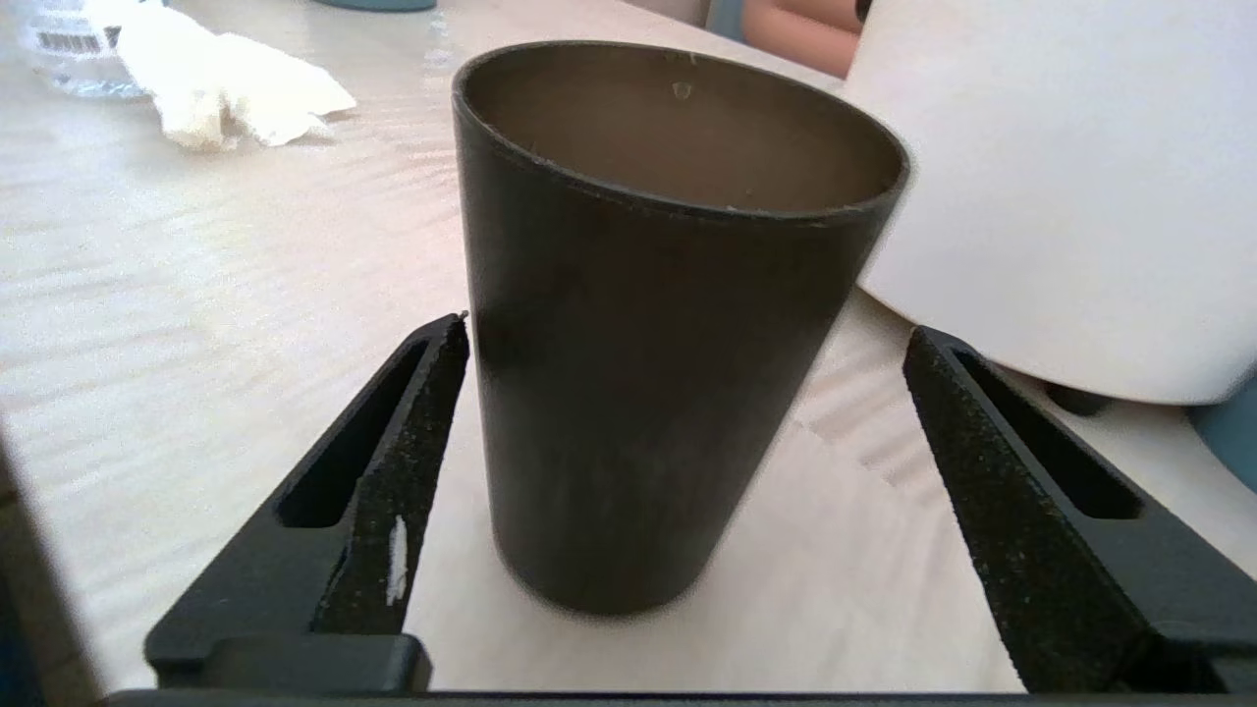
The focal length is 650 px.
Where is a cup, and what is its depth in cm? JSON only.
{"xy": [648, 366], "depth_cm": 11.1}
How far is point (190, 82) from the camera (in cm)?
34.9
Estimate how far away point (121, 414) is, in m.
0.210
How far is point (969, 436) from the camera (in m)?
0.103
